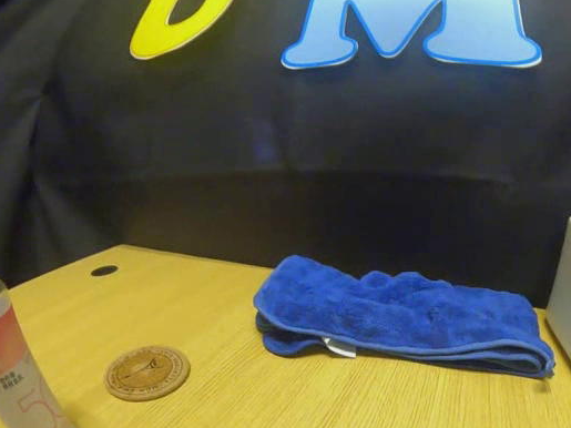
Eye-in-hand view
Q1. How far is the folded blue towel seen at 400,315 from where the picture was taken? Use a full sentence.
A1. The distance between the lens and the folded blue towel seen at 400,315 is 337 mm.

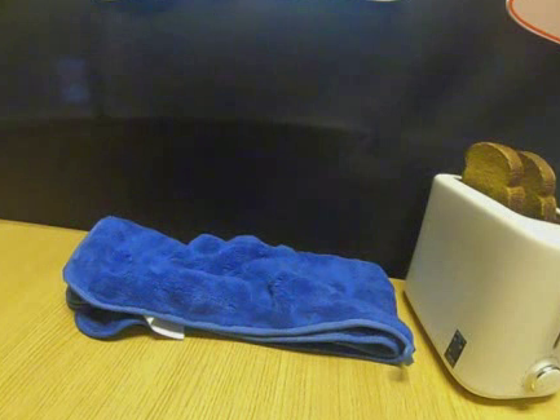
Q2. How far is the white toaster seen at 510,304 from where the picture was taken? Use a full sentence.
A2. The distance between the lens and the white toaster seen at 510,304 is 264 mm.

